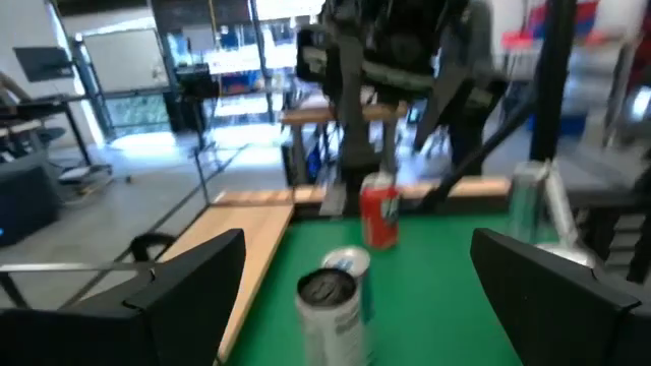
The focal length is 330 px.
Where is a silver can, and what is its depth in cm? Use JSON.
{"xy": [329, 289], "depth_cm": 28.6}
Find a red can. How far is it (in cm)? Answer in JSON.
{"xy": [378, 194], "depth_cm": 53.3}
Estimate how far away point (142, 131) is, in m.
3.740
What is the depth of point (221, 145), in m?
3.595
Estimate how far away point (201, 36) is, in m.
3.399
